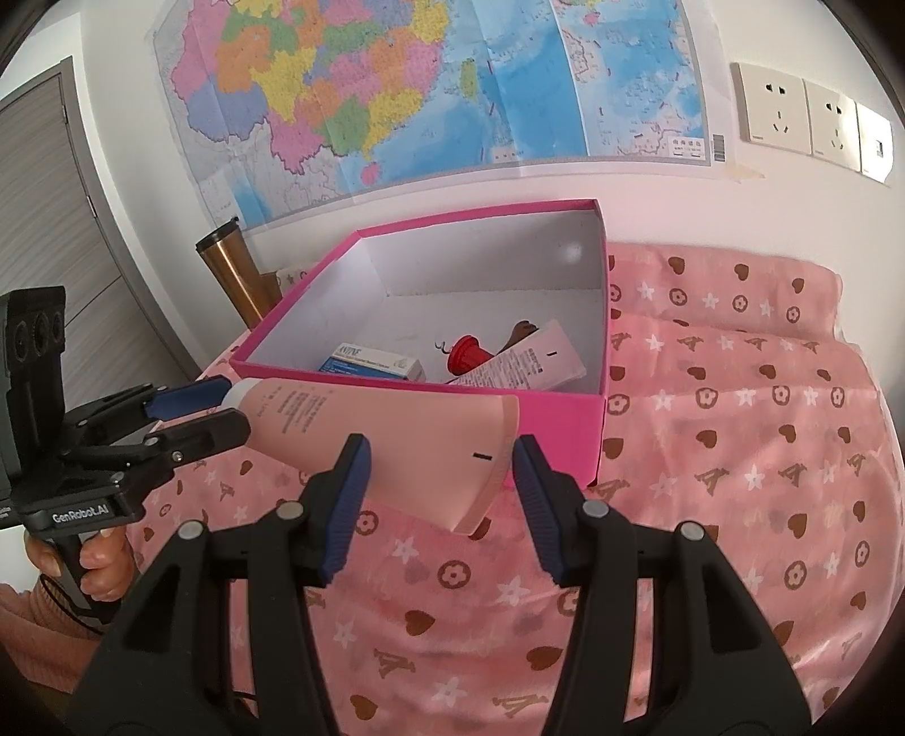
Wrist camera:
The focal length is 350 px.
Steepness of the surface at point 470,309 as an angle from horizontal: 2°
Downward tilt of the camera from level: 40°
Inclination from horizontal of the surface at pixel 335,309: 89°
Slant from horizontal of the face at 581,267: 89°
